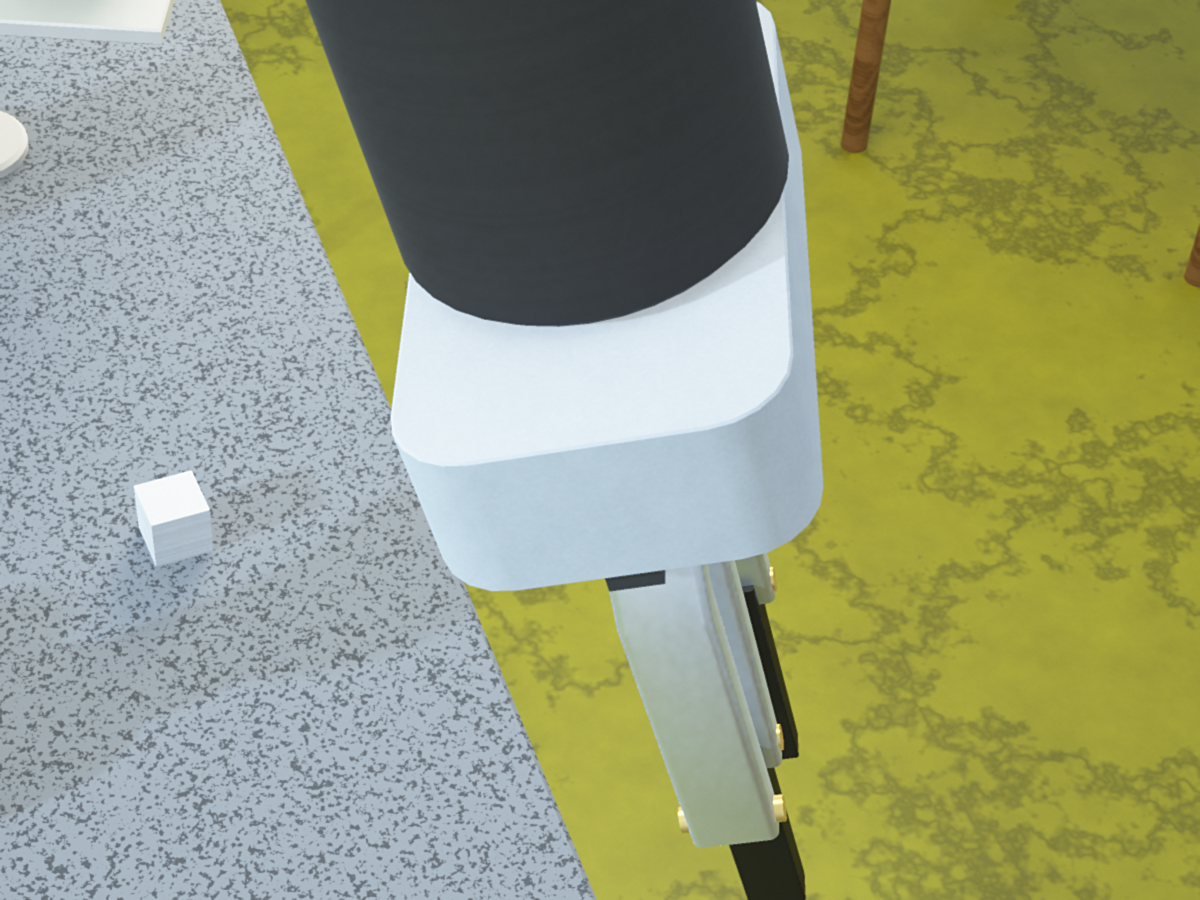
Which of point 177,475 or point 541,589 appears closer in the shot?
point 177,475

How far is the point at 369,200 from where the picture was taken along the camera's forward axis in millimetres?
2248

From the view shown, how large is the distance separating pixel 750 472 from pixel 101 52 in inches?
34.89

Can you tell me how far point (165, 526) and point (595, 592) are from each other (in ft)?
3.402

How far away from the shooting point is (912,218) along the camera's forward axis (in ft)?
7.458

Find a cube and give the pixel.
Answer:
(173, 518)

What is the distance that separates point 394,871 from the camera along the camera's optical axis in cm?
77.8

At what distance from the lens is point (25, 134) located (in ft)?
3.475

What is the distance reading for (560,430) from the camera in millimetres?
300

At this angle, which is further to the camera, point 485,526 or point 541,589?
point 541,589

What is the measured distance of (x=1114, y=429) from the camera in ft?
6.764

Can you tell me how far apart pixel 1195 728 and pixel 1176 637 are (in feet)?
0.318

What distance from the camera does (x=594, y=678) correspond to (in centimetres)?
181.5

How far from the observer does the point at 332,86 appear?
2385 millimetres

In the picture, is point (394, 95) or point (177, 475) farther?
point (177, 475)

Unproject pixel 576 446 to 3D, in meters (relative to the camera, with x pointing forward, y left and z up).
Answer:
(0.297, 0.003, 0.000)

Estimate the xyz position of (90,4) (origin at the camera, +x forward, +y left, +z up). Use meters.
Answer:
(0.969, 0.218, 0.191)
